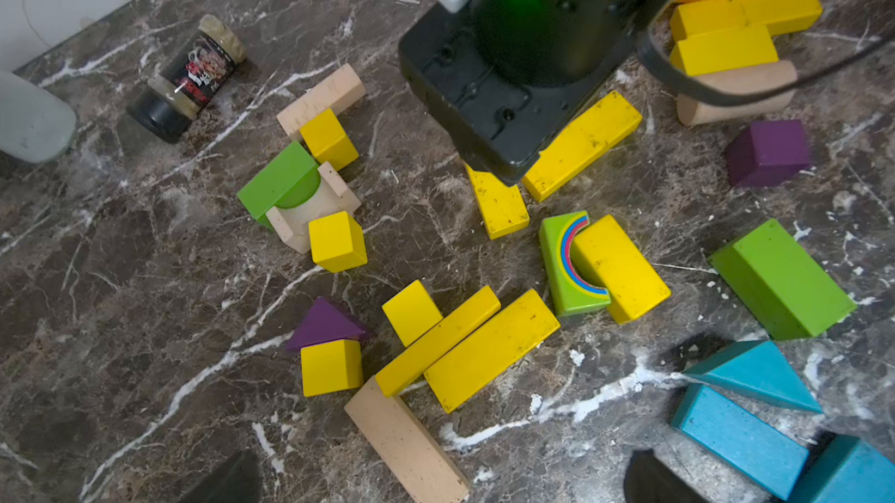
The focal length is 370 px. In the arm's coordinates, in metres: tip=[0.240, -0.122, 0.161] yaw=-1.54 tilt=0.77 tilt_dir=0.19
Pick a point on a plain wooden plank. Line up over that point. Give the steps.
Plain wooden plank: at (396, 433)
Where the gripper would land: (478, 413)
Offset right in the image ≈ -0.050 m
Offset up in the image ≈ -0.010 m
Image right, in the arm's axes = (cos(yaw), sin(yaw)) = (cos(-1.54), sin(-1.54)) = (0.031, -1.000)
Image up, in the arm's axes = (-sin(yaw), cos(yaw)) = (1.000, 0.031)
Move = offset right × image right + offset up × image up = -0.050 × (0.031, -1.000) + (-0.010) × (1.000, 0.031) = (-0.012, 0.050) m
New position = tip + move = (0.240, -0.122) + (-0.012, 0.050) = (0.228, -0.072) m
Distance to move = √((-0.012)² + 0.050²) = 0.051 m
Lined up before the move (within 0.02 m)? 0.051 ≥ 0.02, so no
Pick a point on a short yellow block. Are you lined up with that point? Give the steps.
Short yellow block: at (512, 333)
Where the gripper would land: (478, 413)
Offset right in the image ≈ 0.024 m
Offset up in the image ≈ 0.047 m
Image right, in the arm's axes = (cos(yaw), sin(yaw)) = (cos(-1.54), sin(-1.54)) = (0.031, -1.000)
Image up, in the arm's axes = (-sin(yaw), cos(yaw)) = (1.000, 0.031)
Move = offset right × image right + offset up × image up = 0.024 × (0.031, -1.000) + 0.047 × (1.000, 0.031) = (0.048, -0.023) m
New position = tip + move = (0.240, -0.122) + (0.048, -0.023) = (0.288, -0.145) m
Distance to move = √(0.048² + (-0.023)²) = 0.053 m
Lined up (within 0.02 m)? 0.053 ≥ 0.02, so no
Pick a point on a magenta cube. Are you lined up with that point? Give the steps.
Magenta cube: at (767, 154)
Where the gripper would land: (478, 413)
Offset right in the image ≈ 0.185 m
Offset up in the image ≈ 0.144 m
Image right, in the arm's axes = (cos(yaw), sin(yaw)) = (cos(-1.54), sin(-1.54)) = (0.031, -1.000)
Image up, in the arm's axes = (-sin(yaw), cos(yaw)) = (1.000, 0.031)
Move = offset right × image right + offset up × image up = 0.185 × (0.031, -1.000) + 0.144 × (1.000, 0.031) = (0.150, -0.181) m
New position = tip + move = (0.240, -0.122) + (0.150, -0.181) = (0.390, -0.303) m
Distance to move = √(0.150² + (-0.181)²) = 0.235 m
Lined up (within 0.02 m)? 0.235 ≥ 0.02, so no
